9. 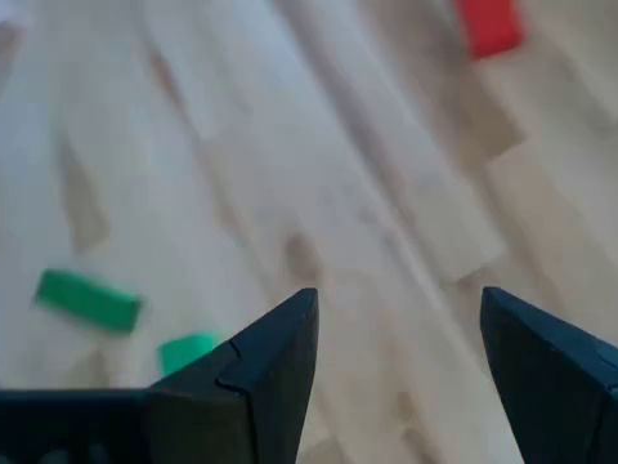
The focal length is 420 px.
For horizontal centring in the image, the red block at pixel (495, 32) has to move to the left.
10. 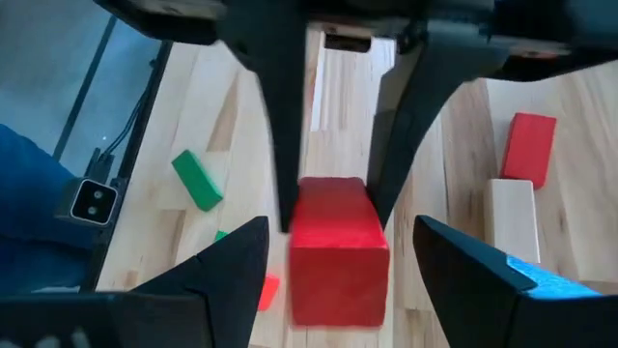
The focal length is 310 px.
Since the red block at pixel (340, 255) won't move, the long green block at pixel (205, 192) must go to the right in the image to meet it.
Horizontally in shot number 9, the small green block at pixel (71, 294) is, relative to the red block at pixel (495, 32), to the left.
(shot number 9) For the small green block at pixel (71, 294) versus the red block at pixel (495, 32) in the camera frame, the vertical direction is down.
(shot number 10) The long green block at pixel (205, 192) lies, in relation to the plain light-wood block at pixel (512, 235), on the left side of it in the image.
